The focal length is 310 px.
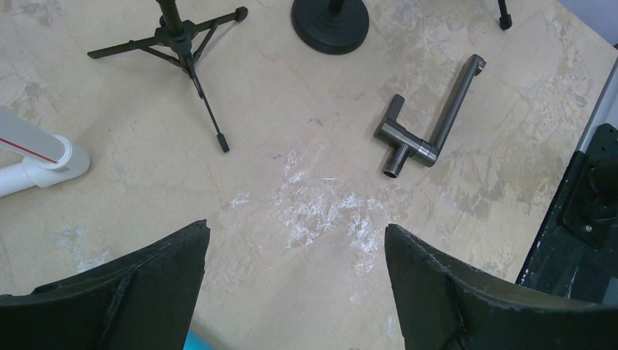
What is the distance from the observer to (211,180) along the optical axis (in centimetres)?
35.7

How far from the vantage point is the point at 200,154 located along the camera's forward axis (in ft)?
1.184

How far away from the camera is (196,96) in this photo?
375 millimetres

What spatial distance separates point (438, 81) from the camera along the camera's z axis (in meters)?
0.454

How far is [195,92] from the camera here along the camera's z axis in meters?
0.377

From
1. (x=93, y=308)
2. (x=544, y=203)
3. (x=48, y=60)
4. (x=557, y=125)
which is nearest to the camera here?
(x=93, y=308)

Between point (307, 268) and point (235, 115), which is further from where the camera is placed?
point (235, 115)

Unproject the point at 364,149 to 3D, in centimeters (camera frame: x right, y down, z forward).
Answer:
(6.5, -3.7, 40.5)

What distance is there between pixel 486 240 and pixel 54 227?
19.78 inches

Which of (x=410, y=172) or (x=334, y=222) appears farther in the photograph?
(x=410, y=172)

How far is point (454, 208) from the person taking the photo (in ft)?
1.353

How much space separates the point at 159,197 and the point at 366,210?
9.41 inches

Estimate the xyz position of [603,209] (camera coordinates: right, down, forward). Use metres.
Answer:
(0.413, 0.046, 0.443)

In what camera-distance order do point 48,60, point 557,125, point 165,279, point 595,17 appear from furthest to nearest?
point 595,17
point 557,125
point 48,60
point 165,279

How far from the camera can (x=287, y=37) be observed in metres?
0.420

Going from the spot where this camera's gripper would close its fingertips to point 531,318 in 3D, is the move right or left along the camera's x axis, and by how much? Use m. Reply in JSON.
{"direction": "right", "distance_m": 0.043}

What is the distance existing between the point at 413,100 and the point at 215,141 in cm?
27.3

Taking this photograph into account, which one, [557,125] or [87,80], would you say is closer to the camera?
[87,80]

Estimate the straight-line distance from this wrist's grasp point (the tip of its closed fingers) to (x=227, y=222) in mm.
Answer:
222

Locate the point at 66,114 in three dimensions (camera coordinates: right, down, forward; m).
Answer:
(-0.272, -0.070, 0.341)

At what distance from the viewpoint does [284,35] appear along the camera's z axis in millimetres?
419

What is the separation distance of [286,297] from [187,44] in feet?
0.937

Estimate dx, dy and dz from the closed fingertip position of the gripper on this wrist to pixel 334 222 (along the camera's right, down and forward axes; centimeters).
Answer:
(3.2, 2.9, 22.7)

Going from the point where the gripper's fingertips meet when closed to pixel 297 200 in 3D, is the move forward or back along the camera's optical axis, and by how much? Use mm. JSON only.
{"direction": "forward", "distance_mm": 223}

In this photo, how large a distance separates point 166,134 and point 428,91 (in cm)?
35.2

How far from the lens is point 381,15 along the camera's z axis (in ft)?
1.510

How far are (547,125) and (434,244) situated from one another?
27.9cm
